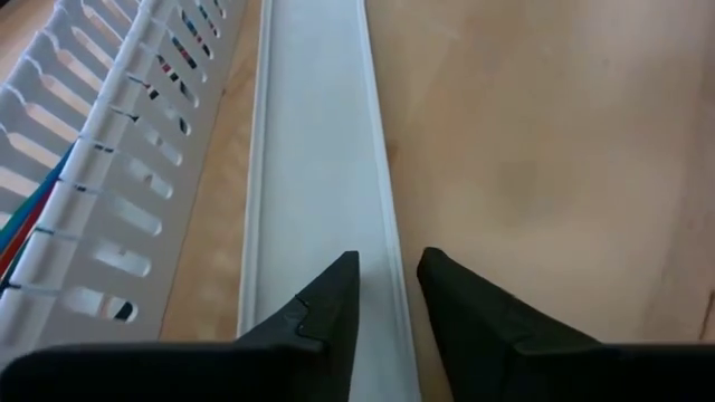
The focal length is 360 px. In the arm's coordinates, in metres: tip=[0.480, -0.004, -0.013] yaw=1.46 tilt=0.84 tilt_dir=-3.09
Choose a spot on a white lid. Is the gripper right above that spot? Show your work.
White lid: at (318, 168)
Where the gripper would land: (394, 267)
Error right in the image ≈ -0.025 m
Error up in the image ≈ 0.038 m
Image right, in the arm's axes = (cos(yaw), sin(yaw)) = (cos(1.46), sin(1.46)) = (0.111, 0.994)
Image up, in the arm's axes = (-sin(yaw), cos(yaw)) = (-0.994, 0.111)
Move = error right × image right + error up × image up = -0.025 × (0.111, 0.994) + 0.038 × (-0.994, 0.111) = (-0.041, -0.021) m
New position = tip + move = (0.480, -0.004) + (-0.041, -0.021) = (0.439, -0.025) m
Length of the move = √((-0.041)² + (-0.021)²) = 0.046 m
Lined up (within 0.02 m)? 0.046 ≥ 0.02, so no
